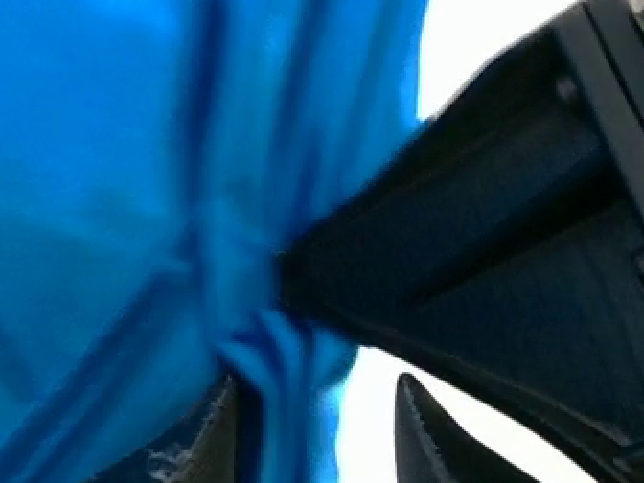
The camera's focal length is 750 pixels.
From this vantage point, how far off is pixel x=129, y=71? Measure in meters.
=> About 0.134 meters
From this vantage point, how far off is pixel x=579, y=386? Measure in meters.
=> About 0.106 meters
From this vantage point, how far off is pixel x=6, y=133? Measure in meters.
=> About 0.119 meters
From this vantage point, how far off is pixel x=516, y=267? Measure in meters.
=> About 0.116 meters
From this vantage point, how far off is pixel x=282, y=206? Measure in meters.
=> About 0.158 meters
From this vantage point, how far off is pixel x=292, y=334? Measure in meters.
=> About 0.153 meters
